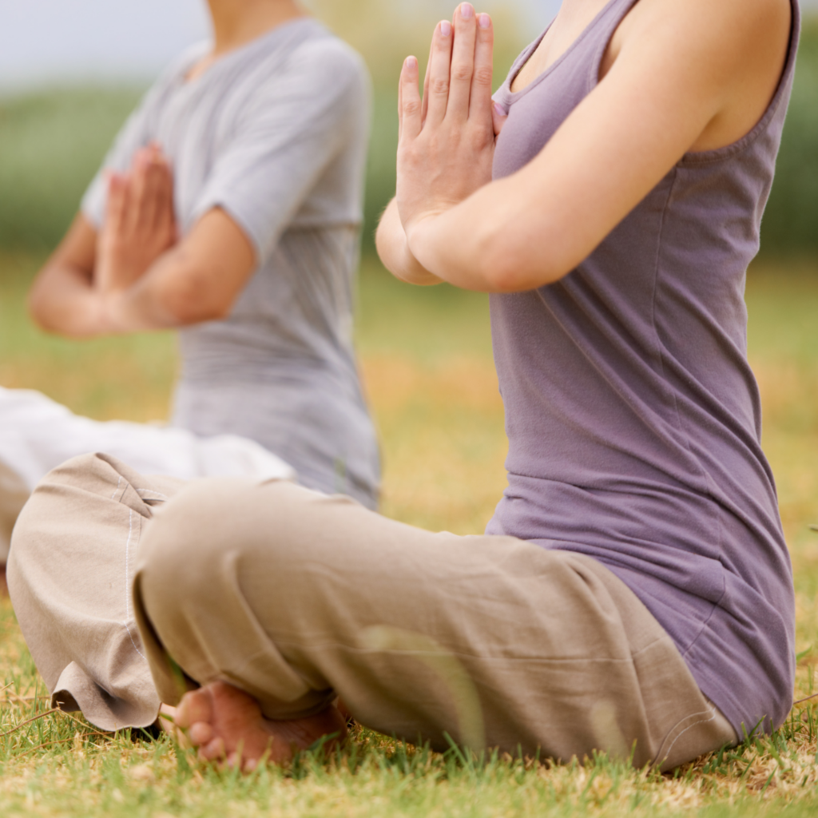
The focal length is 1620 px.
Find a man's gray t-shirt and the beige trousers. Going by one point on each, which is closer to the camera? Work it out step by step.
Man's gray t-shirt: pixel (295, 233), depth ≈ 202.3 cm
Beige trousers: pixel (343, 617), depth ≈ 117.3 cm
Depths: 117.3 < 202.3
Closer: beige trousers
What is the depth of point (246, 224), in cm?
189.5
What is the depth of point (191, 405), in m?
2.013
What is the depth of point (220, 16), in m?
2.050
